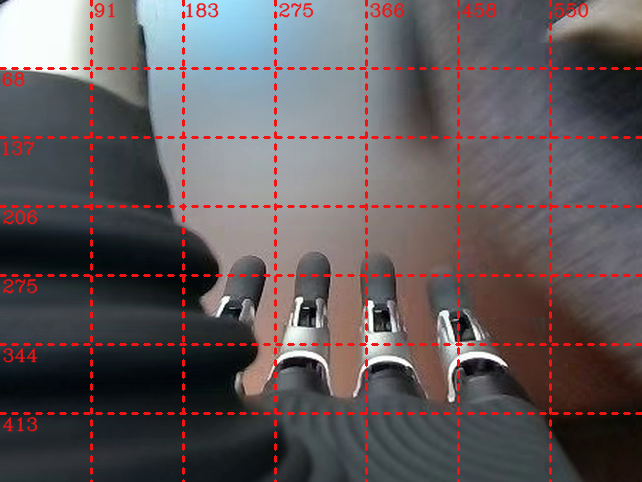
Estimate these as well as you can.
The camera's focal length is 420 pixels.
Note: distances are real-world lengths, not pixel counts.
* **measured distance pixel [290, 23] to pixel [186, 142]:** 187 mm
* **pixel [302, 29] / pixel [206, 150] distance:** 185 mm
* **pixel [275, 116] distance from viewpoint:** 499 mm
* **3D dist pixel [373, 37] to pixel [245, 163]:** 221 mm
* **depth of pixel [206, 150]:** 491 mm
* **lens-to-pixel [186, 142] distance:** 486 mm
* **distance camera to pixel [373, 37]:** 501 mm
